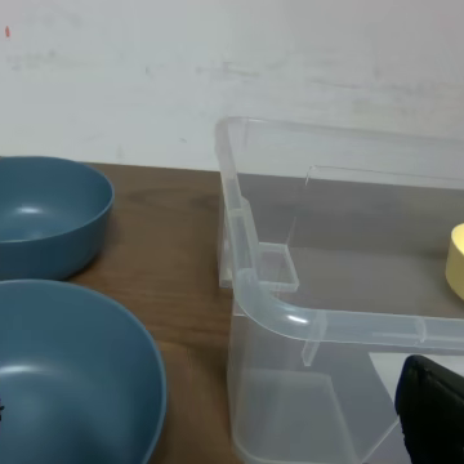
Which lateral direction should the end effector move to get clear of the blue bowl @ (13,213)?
Right
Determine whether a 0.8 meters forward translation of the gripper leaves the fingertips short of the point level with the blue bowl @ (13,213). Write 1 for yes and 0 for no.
0
